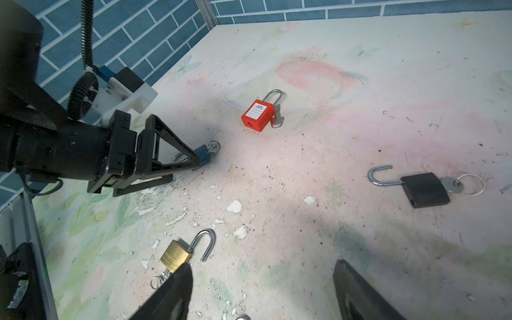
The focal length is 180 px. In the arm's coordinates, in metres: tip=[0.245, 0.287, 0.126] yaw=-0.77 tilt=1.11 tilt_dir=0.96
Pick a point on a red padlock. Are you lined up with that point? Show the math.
Red padlock: at (258, 115)
Spot straight below the gripper: (293, 287)
Gap right in the picture ≈ -0.027 m
Gap up in the picture ≈ 0.226 m
Picture right, in the arm's axes = (cos(yaw), sin(yaw)) = (cos(-0.77), sin(-0.77)) = (0.718, -0.696)
Picture up, in the arm's axes = (-sin(yaw), cos(yaw)) = (0.696, 0.718)
Move = gap right * picture right + gap up * picture up = -0.027 * (0.718, -0.696) + 0.226 * (0.696, 0.718) = (0.138, 0.181) m
Goal = tip + move = (0.245, 0.287) + (0.138, 0.181) = (0.383, 0.468) m
Distance to move = sqrt(0.138^2 + 0.181^2) = 0.228 m
Lined up (within 0.02 m)? 0.228 >= 0.02, so no
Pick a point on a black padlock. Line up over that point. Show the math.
Black padlock: at (425, 191)
Spot straight below the gripper: (293, 287)
Gap right in the picture ≈ 0.142 m
Gap up in the picture ≈ 0.071 m
Picture right, in the arm's axes = (cos(yaw), sin(yaw)) = (cos(-0.77), sin(-0.77)) = (0.718, -0.696)
Picture up, in the arm's axes = (-sin(yaw), cos(yaw)) = (0.696, 0.718)
Move = gap right * picture right + gap up * picture up = 0.142 * (0.718, -0.696) + 0.071 * (0.696, 0.718) = (0.151, -0.048) m
Goal = tip + move = (0.245, 0.287) + (0.151, -0.048) = (0.396, 0.239) m
Distance to move = sqrt(0.151^2 + (-0.048)^2) = 0.158 m
Lined up before the move (within 0.02 m)? 0.158 >= 0.02, so no
